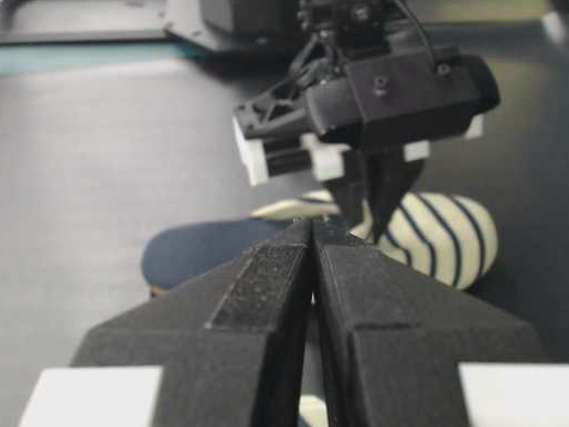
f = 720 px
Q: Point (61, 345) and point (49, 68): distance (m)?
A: 0.414 metres
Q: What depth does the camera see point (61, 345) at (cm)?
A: 49.6 centimetres
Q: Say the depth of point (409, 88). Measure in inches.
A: 14.5 inches
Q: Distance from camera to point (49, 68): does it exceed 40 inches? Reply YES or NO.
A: NO
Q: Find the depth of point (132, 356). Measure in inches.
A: 3.0 inches
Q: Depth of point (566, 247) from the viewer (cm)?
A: 55.5 centimetres
